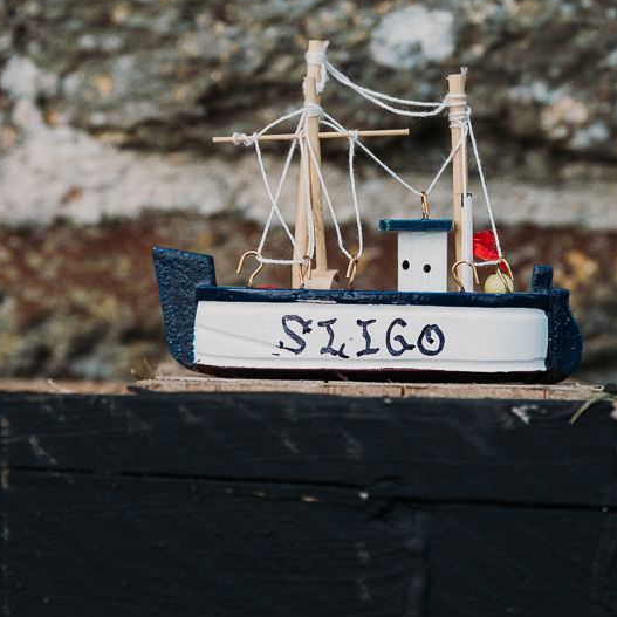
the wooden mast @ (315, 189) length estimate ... 0.060 m
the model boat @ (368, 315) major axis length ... 0.094 m
